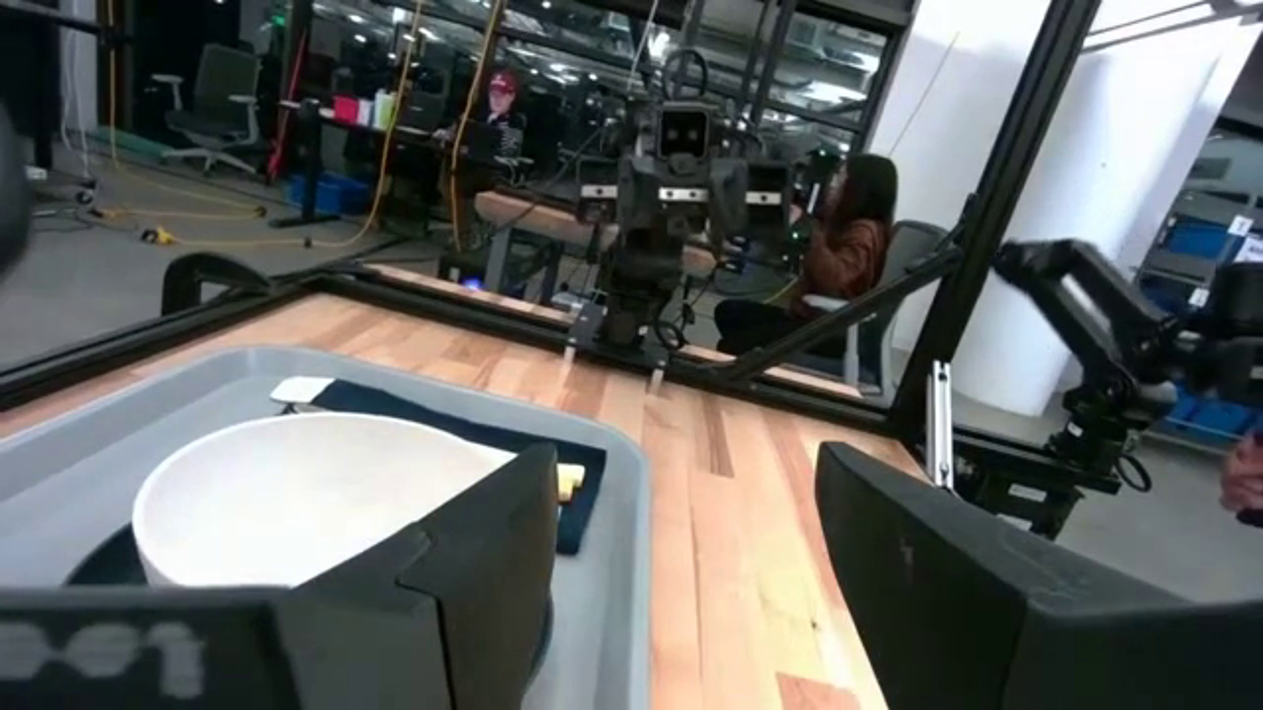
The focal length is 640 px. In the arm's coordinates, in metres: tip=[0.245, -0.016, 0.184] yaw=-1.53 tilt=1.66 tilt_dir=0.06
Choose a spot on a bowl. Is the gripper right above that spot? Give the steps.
Bowl: pixel (318, 501)
Going straight down, the gripper lands: below the picture
Error right in the picture ≈ -0.135 m
Error up in the picture ≈ 0.187 m
Picture right, in the arm's axes = (cos(yaw), sin(yaw)) = (cos(-1.53), sin(-1.53)) = (0.041, -0.999)
Picture up, in the arm's axes = (-sin(yaw), cos(yaw)) = (0.999, 0.041)
Move = error right * picture right + error up * picture up = -0.135 * (0.041, -0.999) + 0.187 * (0.999, 0.041) = (0.181, 0.143) m
Target = tip + move = (0.245, -0.016) + (0.181, 0.143) = (0.426, 0.127) m
Distance to move = sqrt(0.181^2 + 0.143^2) = 0.231 m
Lined up (within 0.02 m)? 0.231 >= 0.02, so no
